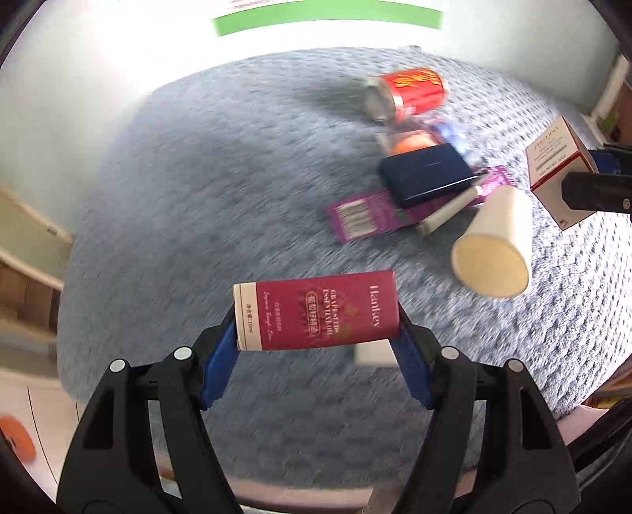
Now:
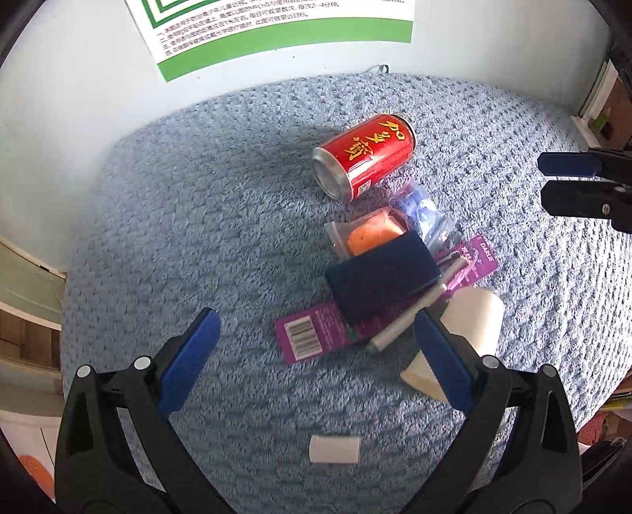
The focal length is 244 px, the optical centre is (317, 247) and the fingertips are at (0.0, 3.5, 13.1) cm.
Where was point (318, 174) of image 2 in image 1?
[367, 102]
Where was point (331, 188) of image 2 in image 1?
[379, 113]
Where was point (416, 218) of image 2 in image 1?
[450, 140]
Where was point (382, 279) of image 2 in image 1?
[428, 170]
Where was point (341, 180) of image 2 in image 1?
[389, 104]
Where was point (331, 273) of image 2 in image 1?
[385, 161]
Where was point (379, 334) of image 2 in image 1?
[429, 217]
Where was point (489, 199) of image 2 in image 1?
[507, 147]
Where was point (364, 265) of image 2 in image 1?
[413, 159]
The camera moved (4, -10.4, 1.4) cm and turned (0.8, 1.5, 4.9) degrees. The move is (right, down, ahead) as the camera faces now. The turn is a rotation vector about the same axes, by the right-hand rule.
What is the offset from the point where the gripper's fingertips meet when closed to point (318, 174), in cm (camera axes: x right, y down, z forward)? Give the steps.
In image 1: (367, 102)
Lens distortion: too large to triangulate
Depth by eye: about 24.5 cm
Right of the camera: about 0.1 cm
Down from the camera: about -7.5 cm
Offset = (right, down, depth) - fingertips = (0.1, -7.5, 24.5) - (0.0, 3.5, 13.1) = (0.1, -11.0, 11.4) cm
Is that point where the fingertips would close? no
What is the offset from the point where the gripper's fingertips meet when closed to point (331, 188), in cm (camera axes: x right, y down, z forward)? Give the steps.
In image 1: (379, 113)
Lens distortion: too large to triangulate
Depth by eye: about 23.9 cm
Right of the camera = (x - centre x) * depth / focal length = (331 - 317) * 23.9 / 244 = 1.4 cm
Down from the camera = (y - centre y) * depth / focal length = (188 - 247) * 23.9 / 244 = -5.8 cm
Offset = (right, down, depth) - fingertips = (1.4, -5.8, 23.9) - (0.0, 3.5, 13.1) = (1.4, -9.3, 10.8) cm
Is that point where the fingertips would close? no
